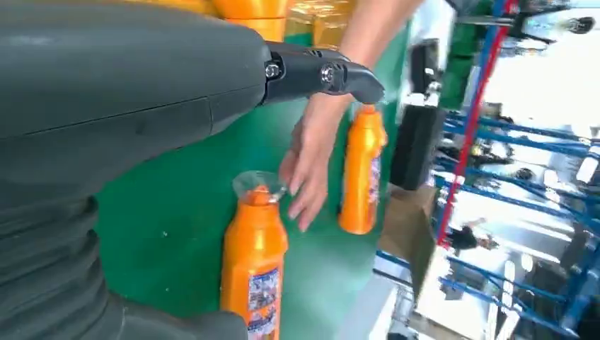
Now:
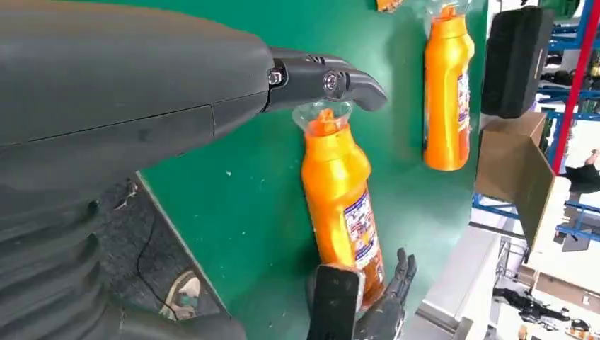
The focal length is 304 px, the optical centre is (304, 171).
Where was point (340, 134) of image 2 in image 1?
[269, 208]
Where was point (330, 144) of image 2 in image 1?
[257, 214]
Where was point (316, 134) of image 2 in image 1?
[248, 202]
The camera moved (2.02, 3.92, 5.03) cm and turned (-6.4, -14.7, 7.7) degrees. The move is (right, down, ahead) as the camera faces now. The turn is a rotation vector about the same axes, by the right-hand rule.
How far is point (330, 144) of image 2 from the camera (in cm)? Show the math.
Match in image 1: (257, 214)
Lens distortion: small
Corrected for the turn = (257, 214) rotated by (6.4, 14.7, -7.7) degrees = (339, 180)
Disparity in y = 180 - 144 = 36 px
Pixels from centre = 180 - 171 = 9 px
Depth = (focal length * move down - pixels from centre * move ahead) / disparity = (304 * 3.92 - 9 * 5.03) / 36 = (1191.68 - 45.27) / 36 = 1146.41 / 36 = 31.8 cm
